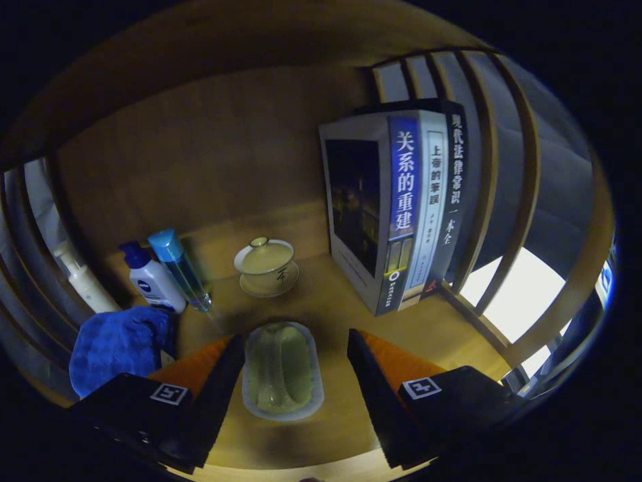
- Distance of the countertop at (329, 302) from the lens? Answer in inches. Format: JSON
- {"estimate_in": 11.4}
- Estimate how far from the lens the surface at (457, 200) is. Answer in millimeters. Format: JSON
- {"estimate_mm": 197}
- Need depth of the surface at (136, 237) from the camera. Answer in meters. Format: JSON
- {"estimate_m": 0.261}
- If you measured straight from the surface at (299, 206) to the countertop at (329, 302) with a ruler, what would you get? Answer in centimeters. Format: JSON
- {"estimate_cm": 17.1}
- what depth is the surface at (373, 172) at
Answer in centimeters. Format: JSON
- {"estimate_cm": 18.7}
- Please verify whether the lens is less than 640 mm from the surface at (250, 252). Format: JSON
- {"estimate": true}
